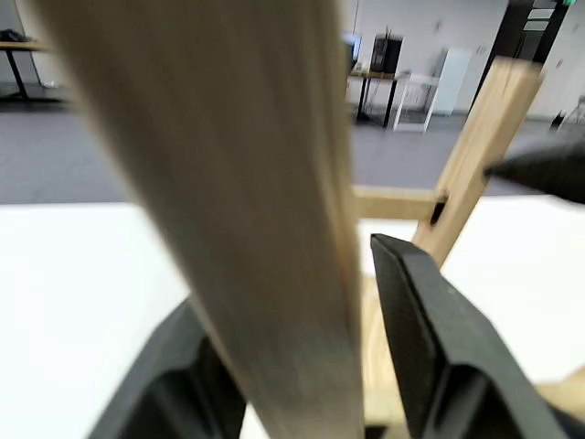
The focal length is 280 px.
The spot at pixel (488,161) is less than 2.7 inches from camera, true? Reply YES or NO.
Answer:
NO
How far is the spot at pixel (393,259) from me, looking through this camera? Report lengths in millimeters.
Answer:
Its depth is about 73 millimeters.
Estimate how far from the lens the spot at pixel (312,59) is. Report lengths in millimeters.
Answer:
Approximately 42 millimeters.
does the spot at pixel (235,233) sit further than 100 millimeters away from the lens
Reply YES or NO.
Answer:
NO
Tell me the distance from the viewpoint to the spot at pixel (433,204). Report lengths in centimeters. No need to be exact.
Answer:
I'd estimate 20 centimeters.
